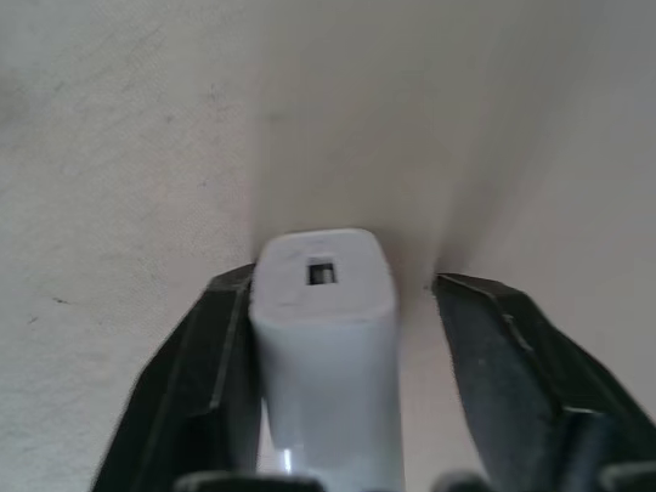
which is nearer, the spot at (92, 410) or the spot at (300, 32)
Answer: spot at (300, 32)
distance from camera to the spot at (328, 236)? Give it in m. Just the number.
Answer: 0.097
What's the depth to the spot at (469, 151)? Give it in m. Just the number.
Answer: 0.096
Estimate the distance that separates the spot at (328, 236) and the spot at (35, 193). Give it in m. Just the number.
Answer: 0.060
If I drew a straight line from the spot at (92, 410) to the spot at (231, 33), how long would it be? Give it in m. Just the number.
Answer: 0.094
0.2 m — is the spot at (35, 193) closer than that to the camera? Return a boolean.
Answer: True
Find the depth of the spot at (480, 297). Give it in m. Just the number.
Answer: 0.083
